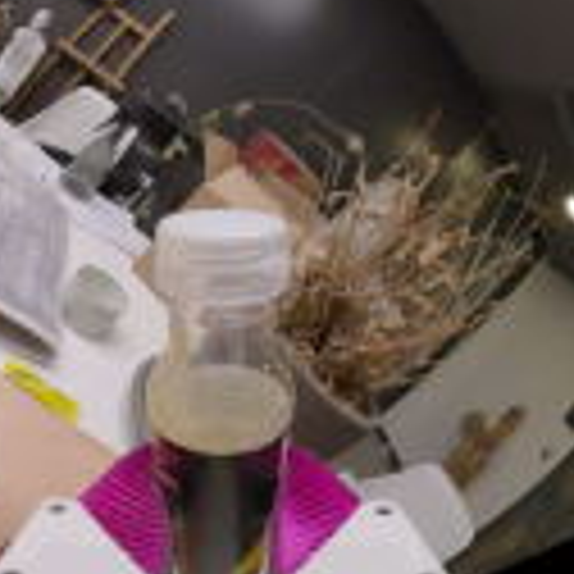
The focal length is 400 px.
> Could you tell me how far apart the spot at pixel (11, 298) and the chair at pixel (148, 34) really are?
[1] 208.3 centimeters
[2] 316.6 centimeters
1
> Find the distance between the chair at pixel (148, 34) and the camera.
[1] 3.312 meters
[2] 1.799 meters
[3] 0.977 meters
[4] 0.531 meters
2
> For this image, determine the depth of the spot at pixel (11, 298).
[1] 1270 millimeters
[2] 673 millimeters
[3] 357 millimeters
3
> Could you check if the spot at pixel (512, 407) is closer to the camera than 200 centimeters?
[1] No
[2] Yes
1
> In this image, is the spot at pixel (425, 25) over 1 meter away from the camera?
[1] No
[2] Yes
2
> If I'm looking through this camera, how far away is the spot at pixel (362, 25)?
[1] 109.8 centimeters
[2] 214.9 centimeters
2
